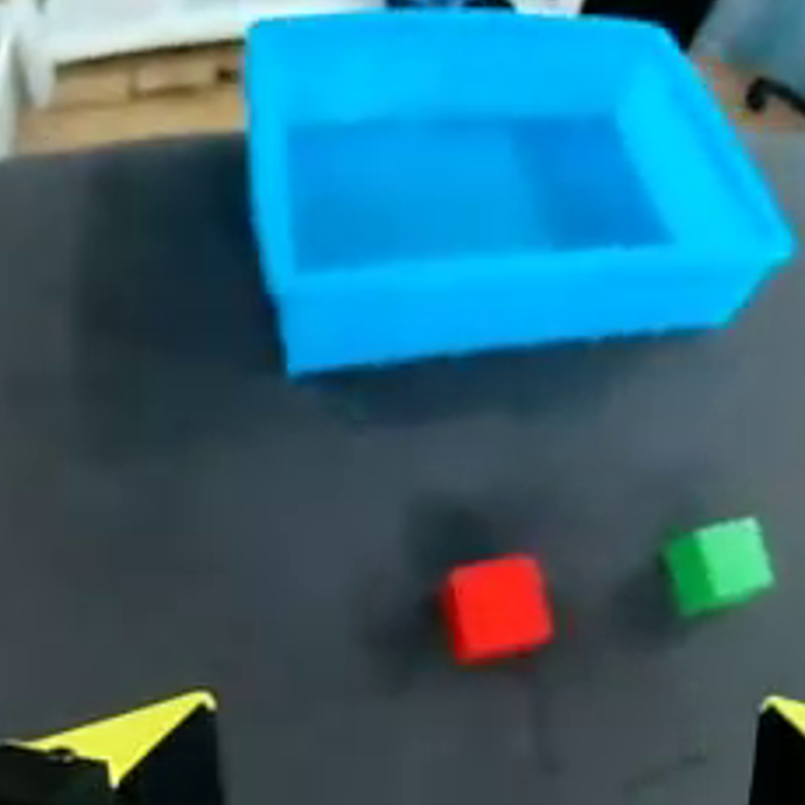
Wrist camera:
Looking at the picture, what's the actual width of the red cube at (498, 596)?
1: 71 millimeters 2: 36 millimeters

2

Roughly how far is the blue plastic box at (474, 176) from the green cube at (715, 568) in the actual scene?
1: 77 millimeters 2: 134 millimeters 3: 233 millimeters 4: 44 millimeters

3

